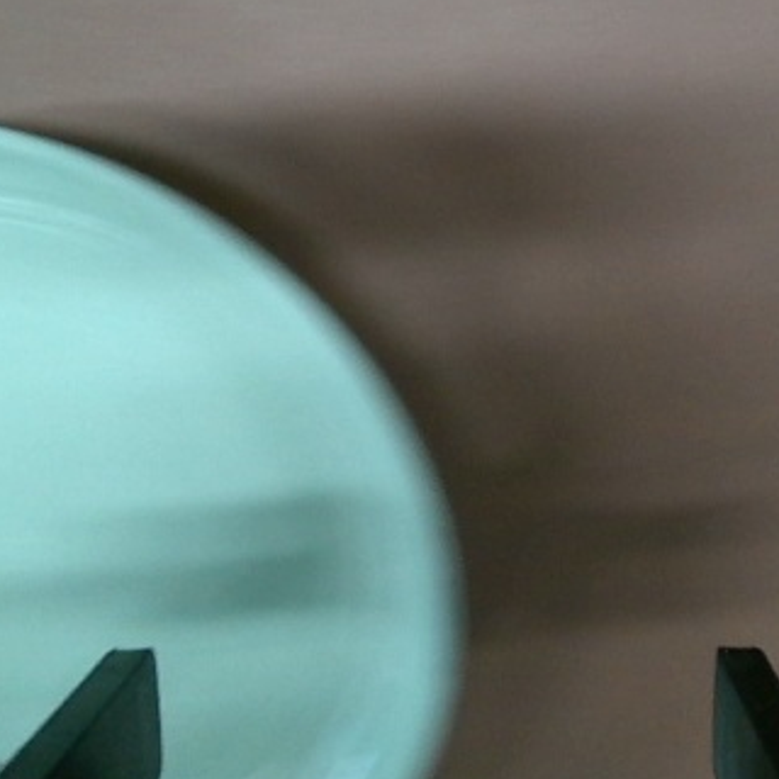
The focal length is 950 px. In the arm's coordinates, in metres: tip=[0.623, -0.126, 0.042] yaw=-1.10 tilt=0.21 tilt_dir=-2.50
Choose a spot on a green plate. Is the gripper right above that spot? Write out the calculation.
Green plate: at (6, 424)
Spot straight below the gripper: (443, 578)
Error right in the image ~ -0.088 m
Error up in the image ~ 0.032 m
Image right, in the arm's axes = (cos(yaw), sin(yaw)) = (cos(-1.10), sin(-1.10)) = (0.454, -0.891)
Image up, in the arm's axes = (-sin(yaw), cos(yaw)) = (0.891, 0.454)
Move = error right * image right + error up * image up = -0.088 * (0.454, -0.891) + 0.032 * (0.891, 0.454) = (-0.011, 0.093) m
Target = tip + move = (0.623, -0.126) + (-0.011, 0.093) = (0.612, -0.033) m
Distance to move = sqrt((-0.011)**2 + 0.093**2) = 0.094 m
Lined up (within 0.02 m)? 0.094 >= 0.02, so no
